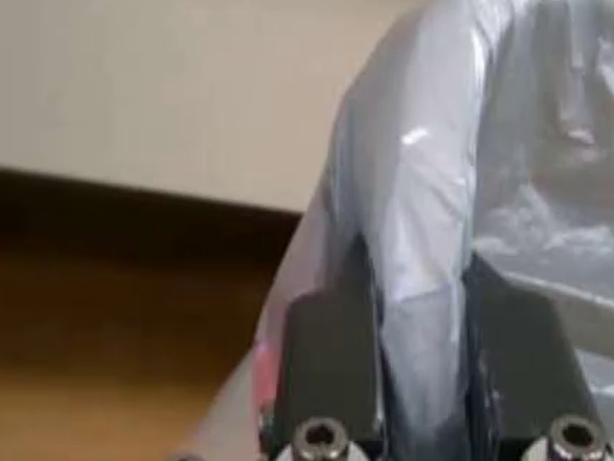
range to the point at [242, 52] (millimetres): 323
distance camera to the point at [560, 138] (millimetres): 153
3D dist the point at [560, 138] to the point at [163, 377] (millimetres): 456
the point at [309, 115] camera range (millimetres): 347
the point at [163, 181] observed depth (millimetres): 353
the point at [163, 377] minus the point at [402, 70] depth (millimetres): 441
the point at [558, 109] observed depth (millimetres): 150
